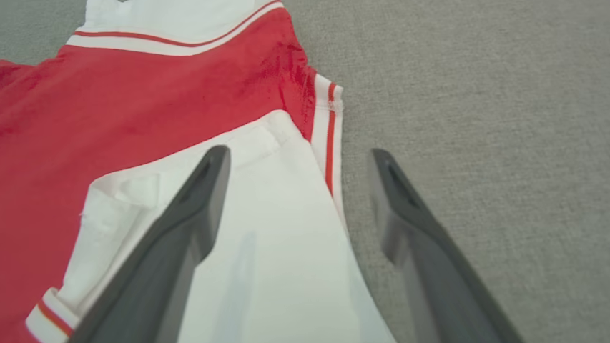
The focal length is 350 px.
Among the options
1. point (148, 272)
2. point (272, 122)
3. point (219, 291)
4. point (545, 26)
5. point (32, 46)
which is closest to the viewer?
point (148, 272)

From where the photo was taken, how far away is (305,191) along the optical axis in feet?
0.547

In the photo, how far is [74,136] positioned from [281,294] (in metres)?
0.148

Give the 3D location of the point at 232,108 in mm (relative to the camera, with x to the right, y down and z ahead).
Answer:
(-41, -36, 194)

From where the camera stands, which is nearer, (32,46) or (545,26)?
(545,26)

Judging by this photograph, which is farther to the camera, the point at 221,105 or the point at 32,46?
the point at 32,46

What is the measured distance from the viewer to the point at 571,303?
14.6 cm

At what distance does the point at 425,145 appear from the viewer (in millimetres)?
182

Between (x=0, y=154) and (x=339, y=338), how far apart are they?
21.1 cm

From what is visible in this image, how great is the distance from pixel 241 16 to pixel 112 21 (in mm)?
95

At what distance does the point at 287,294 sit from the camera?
0.147 metres

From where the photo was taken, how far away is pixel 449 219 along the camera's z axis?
0.164m

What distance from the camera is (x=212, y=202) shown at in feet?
0.283

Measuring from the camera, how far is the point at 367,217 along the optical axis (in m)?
0.167

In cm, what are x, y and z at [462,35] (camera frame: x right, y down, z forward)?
(10.1, -8.8, 21.6)

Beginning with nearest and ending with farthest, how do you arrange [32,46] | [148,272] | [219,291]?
[148,272] < [219,291] < [32,46]

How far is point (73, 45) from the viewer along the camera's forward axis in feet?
0.740

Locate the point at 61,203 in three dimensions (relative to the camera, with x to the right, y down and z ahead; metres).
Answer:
(-0.124, 0.016, 0.175)

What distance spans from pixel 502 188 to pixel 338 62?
115mm

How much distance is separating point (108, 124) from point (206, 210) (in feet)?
0.470

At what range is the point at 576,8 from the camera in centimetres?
22.5

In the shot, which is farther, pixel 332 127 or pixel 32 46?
pixel 32 46

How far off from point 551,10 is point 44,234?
13.07 inches
